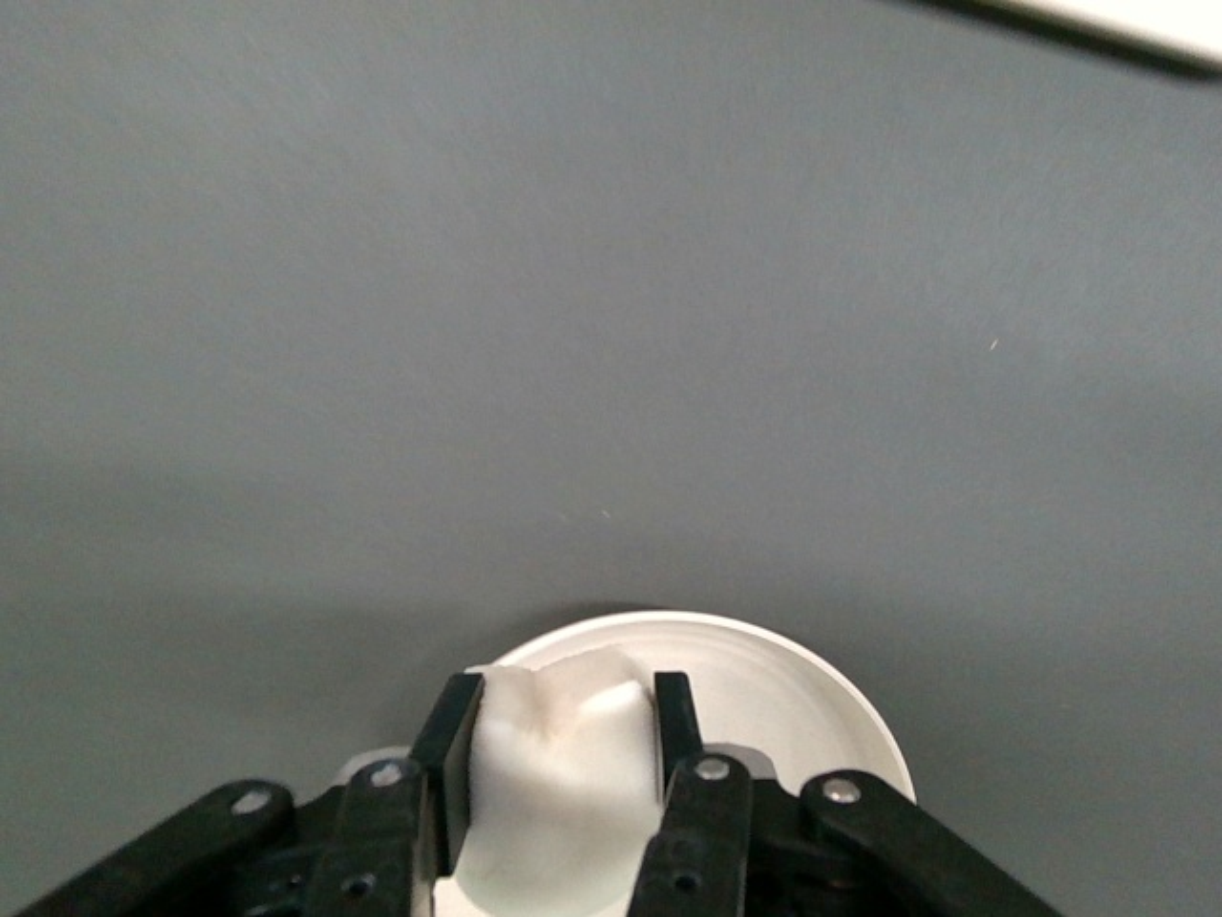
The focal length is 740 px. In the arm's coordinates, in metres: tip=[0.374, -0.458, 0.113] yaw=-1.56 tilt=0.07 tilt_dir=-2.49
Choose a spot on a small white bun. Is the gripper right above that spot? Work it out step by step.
Small white bun: pixel (558, 763)
Going straight down, the gripper lands at: (570, 746)
Offset right in the image ≈ -0.001 m
Offset up in the image ≈ 0.008 m (as if seen from straight overhead; perspective puts the point's pixel below the landing spot)
Image right, in the arm's axes = (cos(yaw), sin(yaw)) = (cos(-1.56), sin(-1.56)) = (0.011, -1.000)
Image up, in the arm's axes = (-sin(yaw), cos(yaw)) = (1.000, 0.011)
Move = offset right × image right + offset up × image up = -0.001 × (0.011, -1.000) + 0.008 × (1.000, 0.011) = (0.008, 0.001) m
New position = tip + move = (0.374, -0.458) + (0.008, 0.001) = (0.382, -0.457) m
Length of the move = √(0.008² + 0.001²) = 0.008 m
Lined up (within 0.02 m)? 0.008 < 0.02, so yes
